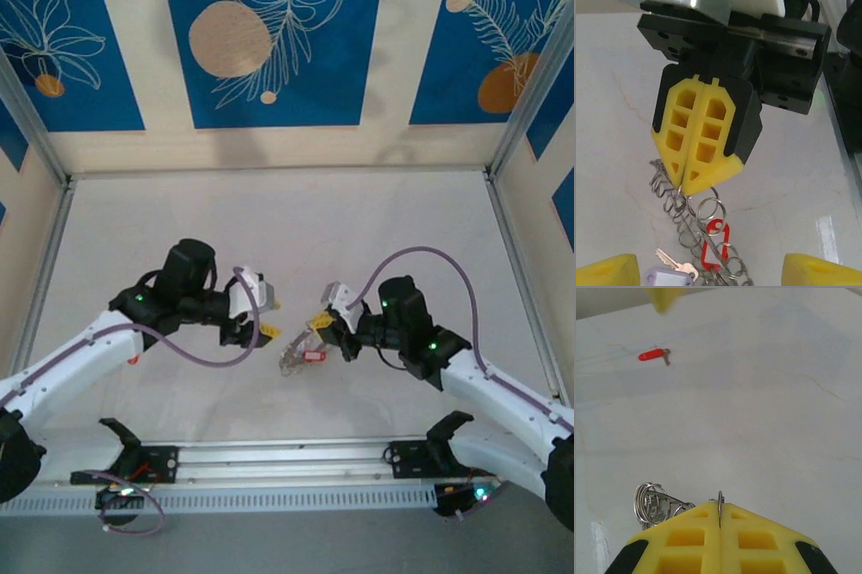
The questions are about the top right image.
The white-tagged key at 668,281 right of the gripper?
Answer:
no
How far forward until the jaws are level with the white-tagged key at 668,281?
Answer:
Along where the gripper points, the separation between its tips and the white-tagged key at 668,281 is 0.139 m.
